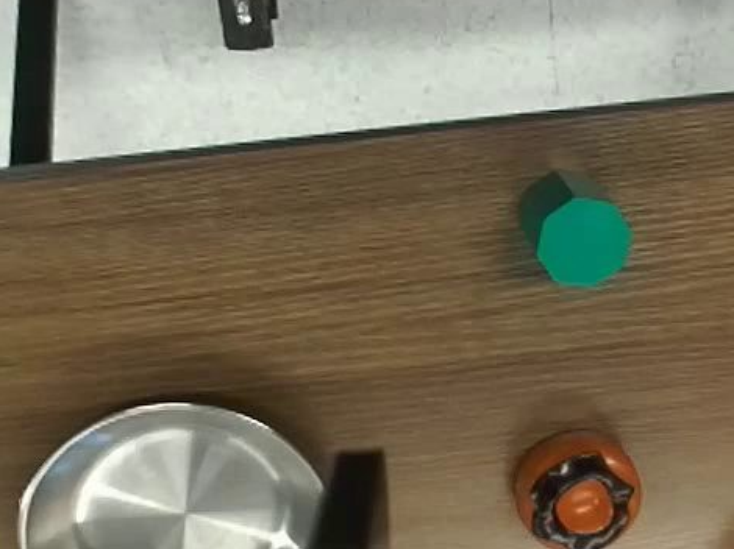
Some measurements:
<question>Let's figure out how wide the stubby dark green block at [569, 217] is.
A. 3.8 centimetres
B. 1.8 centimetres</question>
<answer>A</answer>
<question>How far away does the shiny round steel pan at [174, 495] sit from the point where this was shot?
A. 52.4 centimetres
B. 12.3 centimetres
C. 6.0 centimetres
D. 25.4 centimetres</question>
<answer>A</answer>
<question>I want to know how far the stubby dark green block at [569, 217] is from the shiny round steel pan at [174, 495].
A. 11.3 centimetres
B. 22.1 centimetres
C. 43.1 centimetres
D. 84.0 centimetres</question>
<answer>B</answer>
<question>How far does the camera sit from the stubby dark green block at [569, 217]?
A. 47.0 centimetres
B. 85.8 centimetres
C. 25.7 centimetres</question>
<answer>A</answer>
